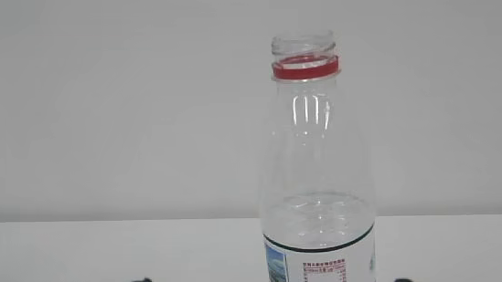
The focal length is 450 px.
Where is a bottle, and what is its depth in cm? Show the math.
Pixel: (316, 207)
Edges: (261, 226), (374, 217)
Span in the image = sqrt((374 - 261)^2 + (226 - 217)^2) = 113 px
Actual span: about 5.7 cm
Distance from the camera = focal length * actual span / span in the image = 450 * 5.7 / 113 = 22.7 cm
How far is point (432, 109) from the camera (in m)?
0.432
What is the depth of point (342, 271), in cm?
22.3
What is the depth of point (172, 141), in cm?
48.7
